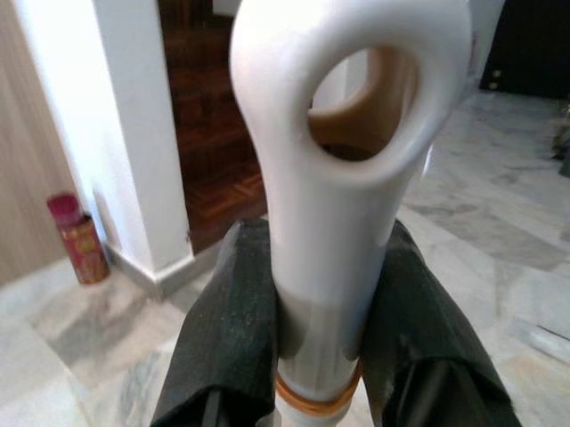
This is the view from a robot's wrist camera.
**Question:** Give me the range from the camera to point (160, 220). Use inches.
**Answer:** 39.7 inches

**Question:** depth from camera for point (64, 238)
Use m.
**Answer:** 1.068 meters

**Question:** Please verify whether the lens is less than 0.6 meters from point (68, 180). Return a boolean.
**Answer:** False

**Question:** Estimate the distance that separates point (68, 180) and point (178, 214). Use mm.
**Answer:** 443 millimeters

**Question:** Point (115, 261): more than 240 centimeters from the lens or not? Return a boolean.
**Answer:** False

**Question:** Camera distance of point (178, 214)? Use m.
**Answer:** 1.051 meters

